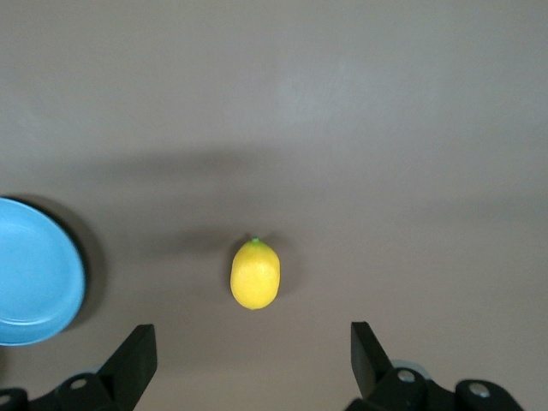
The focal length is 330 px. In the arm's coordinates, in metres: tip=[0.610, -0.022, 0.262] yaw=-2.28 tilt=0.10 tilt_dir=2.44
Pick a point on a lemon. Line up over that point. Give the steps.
Lemon: at (255, 265)
Going straight down, the gripper lands at: (265, 210)
Offset right in the picture ≈ -0.010 m
Offset up in the picture ≈ -0.052 m
Picture right, in the arm's axes = (cos(yaw), sin(yaw)) = (cos(-2.28), sin(-2.28)) = (-0.651, -0.759)
Picture up, in the arm's axes = (-sin(yaw), cos(yaw)) = (0.759, -0.651)
Move = offset right × picture right + offset up × picture up = -0.010 × (-0.651, -0.759) + (-0.052) × (0.759, -0.651) = (-0.033, 0.041) m
Goal = tip + move = (0.610, -0.022) + (-0.033, 0.041) = (0.577, 0.019) m
Distance to move = √((-0.033)² + 0.041²) = 0.053 m
Lined up already (within 0.02 m)? 0.053 ≥ 0.02, so no
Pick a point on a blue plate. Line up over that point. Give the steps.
Blue plate: at (43, 280)
Going straight down, the gripper lands at: (265, 210)
Offset right in the picture ≈ -0.290 m
Offset up in the picture ≈ -0.087 m
Picture right, in the arm's axes = (cos(yaw), sin(yaw)) = (cos(-2.28), sin(-2.28)) = (-0.651, -0.759)
Picture up, in the arm's axes = (-sin(yaw), cos(yaw)) = (0.759, -0.651)
Move = offset right × picture right + offset up × picture up = -0.290 × (-0.651, -0.759) + (-0.087) × (0.759, -0.651) = (0.123, 0.277) m
Goal = tip + move = (0.610, -0.022) + (0.123, 0.277) = (0.733, 0.255) m
Distance to move = √(0.123² + 0.277²) = 0.303 m
Lined up already (within 0.02 m)? 0.303 ≥ 0.02, so no
